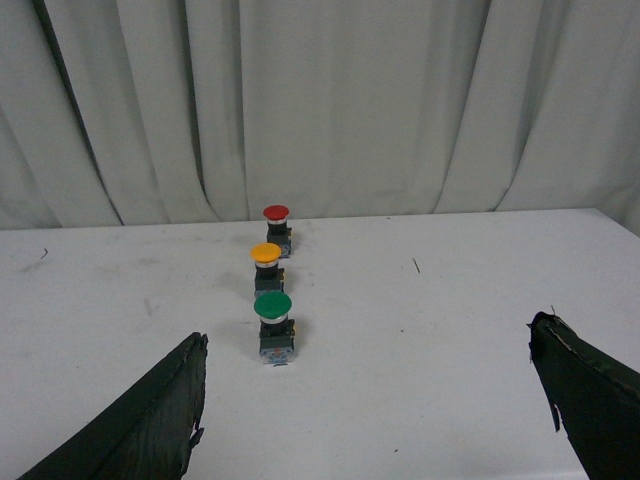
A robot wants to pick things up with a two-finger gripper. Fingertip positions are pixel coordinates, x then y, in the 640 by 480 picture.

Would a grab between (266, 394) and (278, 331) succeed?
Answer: No

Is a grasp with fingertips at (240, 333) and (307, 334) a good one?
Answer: Yes

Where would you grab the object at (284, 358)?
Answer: [[247, 326], [303, 323]]

